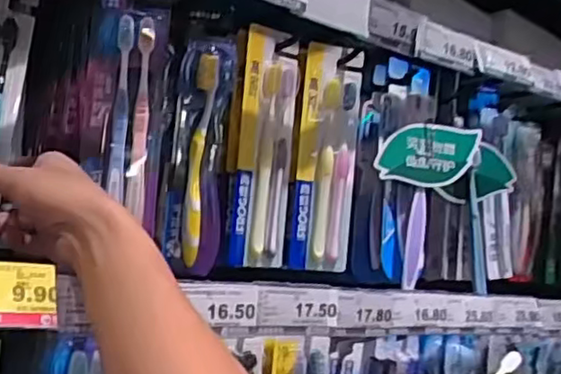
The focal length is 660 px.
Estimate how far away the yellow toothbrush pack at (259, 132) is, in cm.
64.3
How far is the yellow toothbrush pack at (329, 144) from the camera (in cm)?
68.6
